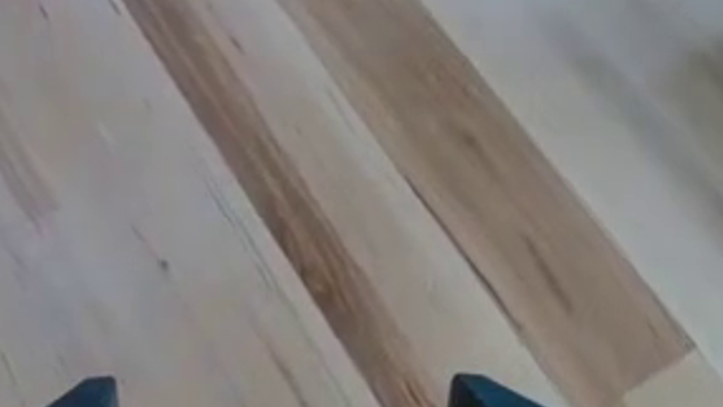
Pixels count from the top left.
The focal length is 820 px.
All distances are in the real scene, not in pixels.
Question: how far away is the spot at <471, 165> from the spot at <395, 165>
Answer in a sentence.
Answer: A straight line from the spot at <395, 165> to the spot at <471, 165> would be 2.3 centimetres long.

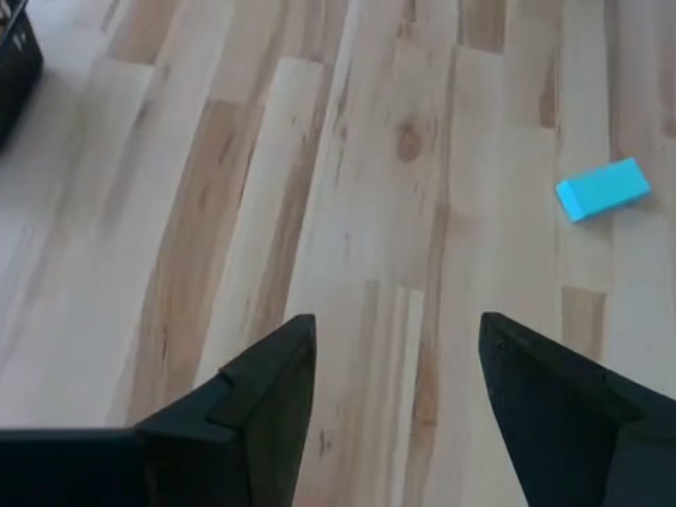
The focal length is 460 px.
Question: how far away is the spot at <72, 349> from the spot at <583, 416>
Answer in a sentence.
Answer: A straight line from the spot at <583, 416> to the spot at <72, 349> would be 29.6 centimetres long.

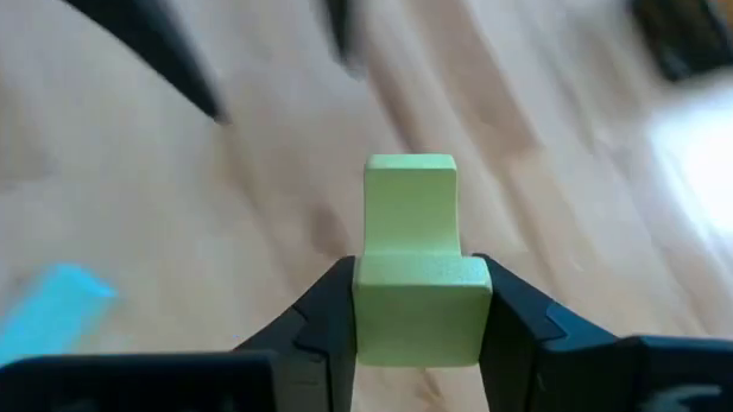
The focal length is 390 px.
Question: how far away is the spot at <385, 267> from the spot at <588, 42>
Answer in a sentence.
Answer: A straight line from the spot at <588, 42> to the spot at <385, 267> would be 27.7 centimetres long.

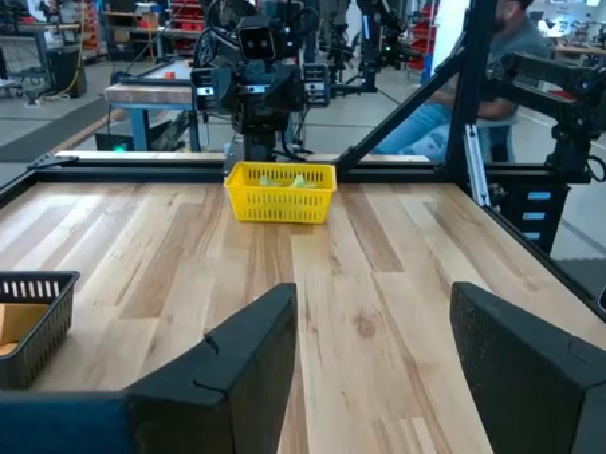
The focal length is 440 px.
Question: how far away is the spot at <361, 64> from the spot at <471, 324>
Answer in a sentence.
Answer: A straight line from the spot at <471, 324> to the spot at <361, 64> would be 368.5 centimetres long.

